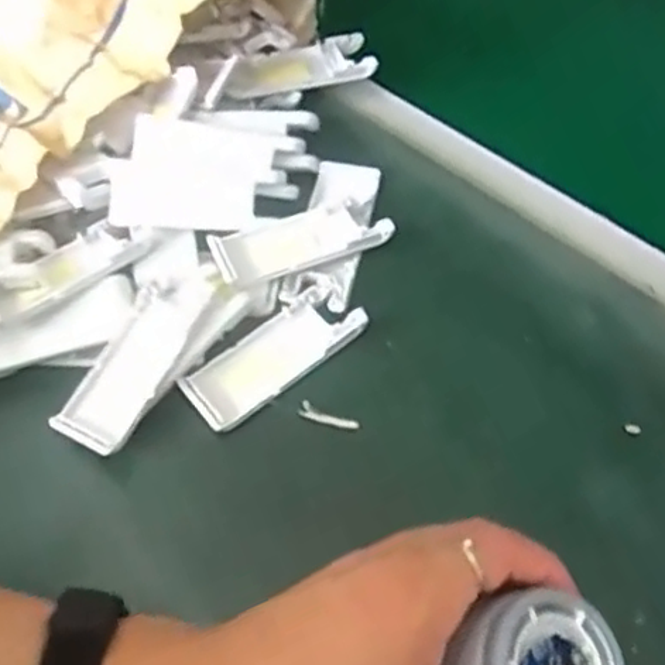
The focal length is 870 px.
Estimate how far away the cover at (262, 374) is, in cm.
47.1
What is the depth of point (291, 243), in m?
0.498
